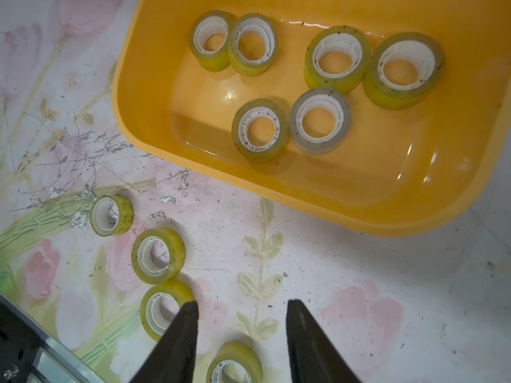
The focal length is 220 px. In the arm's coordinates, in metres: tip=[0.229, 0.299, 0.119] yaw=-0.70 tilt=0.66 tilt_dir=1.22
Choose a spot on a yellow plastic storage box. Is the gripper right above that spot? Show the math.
Yellow plastic storage box: at (372, 197)
Going straight down, the gripper lands at: (271, 267)
Error right in the picture ≈ 0.082 m
Error up in the picture ≈ 0.055 m
Picture right, in the arm's axes = (cos(yaw), sin(yaw)) = (cos(-0.70), sin(-0.70)) = (0.765, -0.644)
Picture up, in the arm's axes = (-sin(yaw), cos(yaw)) = (0.644, 0.765)
Move = error right * picture right + error up * picture up = 0.082 * (0.765, -0.644) + 0.055 * (0.644, 0.765) = (0.098, -0.011) m
Goal = tip + move = (0.229, 0.299) + (0.098, -0.011) = (0.327, 0.288) m
Distance to move = sqrt(0.098^2 + (-0.011)^2) = 0.099 m
Lined up (within 0.02 m)? 0.099 >= 0.02, so no
